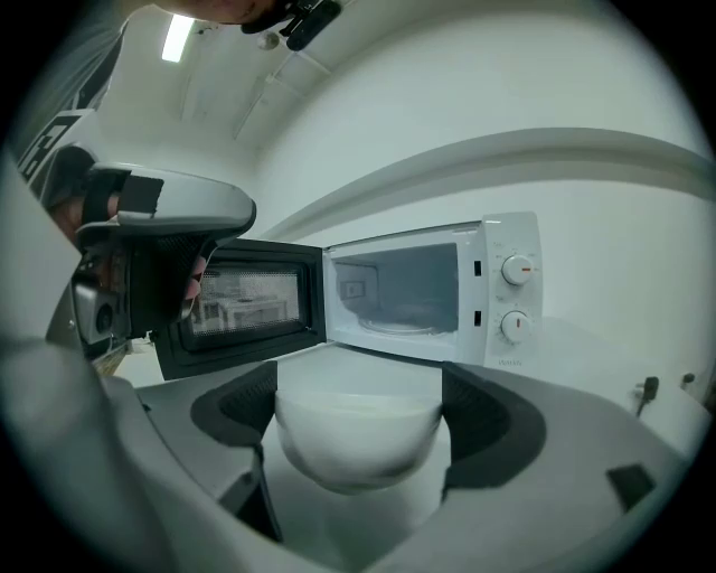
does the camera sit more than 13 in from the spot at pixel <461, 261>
No.
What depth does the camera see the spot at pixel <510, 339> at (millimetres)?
The spot at pixel <510, 339> sits about 171 mm away.
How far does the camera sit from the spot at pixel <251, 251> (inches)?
I'd say 11 in.
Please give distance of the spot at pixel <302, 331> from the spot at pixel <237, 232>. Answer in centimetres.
Roughly 31 cm in a straight line.
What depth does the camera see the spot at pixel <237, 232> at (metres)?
I'd estimate 0.09 m.
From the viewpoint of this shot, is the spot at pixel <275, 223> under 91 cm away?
No.
